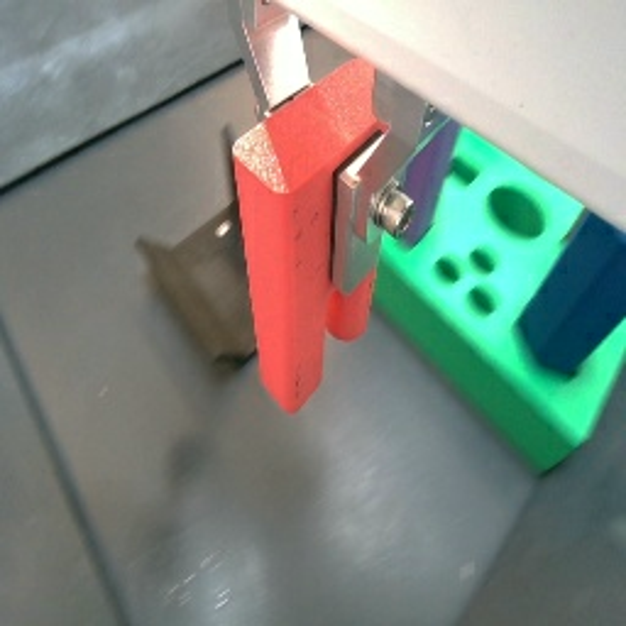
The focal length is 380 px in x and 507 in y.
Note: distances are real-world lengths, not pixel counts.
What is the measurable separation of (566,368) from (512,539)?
9.6 centimetres

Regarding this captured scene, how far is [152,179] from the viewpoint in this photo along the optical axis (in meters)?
0.42

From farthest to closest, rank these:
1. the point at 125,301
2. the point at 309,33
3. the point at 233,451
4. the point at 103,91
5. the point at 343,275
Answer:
the point at 309,33
the point at 103,91
the point at 125,301
the point at 233,451
the point at 343,275

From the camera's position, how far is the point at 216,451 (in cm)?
28.9

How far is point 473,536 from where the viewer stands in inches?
10.54

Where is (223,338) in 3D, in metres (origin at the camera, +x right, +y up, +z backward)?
(-0.066, -0.016, -0.308)

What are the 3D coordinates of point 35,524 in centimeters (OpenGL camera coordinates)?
(-17.0, -10.0, -23.8)

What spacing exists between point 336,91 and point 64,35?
44.2 cm

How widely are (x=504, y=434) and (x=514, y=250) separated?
0.12m

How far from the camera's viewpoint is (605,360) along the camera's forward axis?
0.903 feet

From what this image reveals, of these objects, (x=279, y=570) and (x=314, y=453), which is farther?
(x=314, y=453)

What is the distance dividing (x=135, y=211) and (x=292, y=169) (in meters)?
0.34

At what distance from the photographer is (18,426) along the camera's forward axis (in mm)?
272

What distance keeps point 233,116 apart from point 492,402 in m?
0.38

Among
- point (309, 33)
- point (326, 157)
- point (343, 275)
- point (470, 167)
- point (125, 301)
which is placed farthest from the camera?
point (309, 33)

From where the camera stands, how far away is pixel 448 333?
0.30 meters

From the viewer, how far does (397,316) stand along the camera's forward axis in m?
0.34

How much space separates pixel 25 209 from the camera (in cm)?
39.3

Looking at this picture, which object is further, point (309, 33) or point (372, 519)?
point (309, 33)

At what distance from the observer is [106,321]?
1.104 ft

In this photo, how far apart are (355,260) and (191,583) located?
21.0cm

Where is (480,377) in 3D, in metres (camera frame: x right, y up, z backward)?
(0.134, -0.037, -0.291)

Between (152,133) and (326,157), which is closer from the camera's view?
(326,157)
